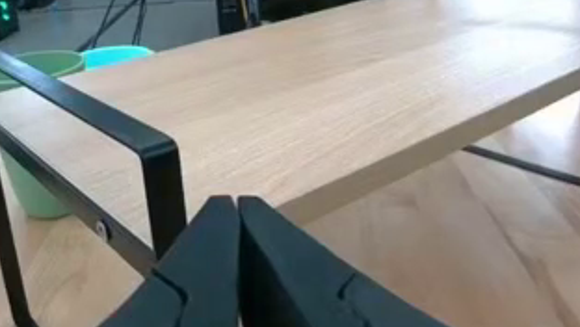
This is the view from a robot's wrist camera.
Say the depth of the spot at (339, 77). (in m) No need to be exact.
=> 0.30
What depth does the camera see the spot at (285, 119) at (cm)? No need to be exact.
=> 25
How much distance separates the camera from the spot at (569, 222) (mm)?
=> 461
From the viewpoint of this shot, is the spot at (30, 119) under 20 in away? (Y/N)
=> Y
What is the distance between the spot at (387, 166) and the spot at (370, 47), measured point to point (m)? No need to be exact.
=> 0.15
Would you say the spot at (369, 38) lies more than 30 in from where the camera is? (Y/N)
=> N
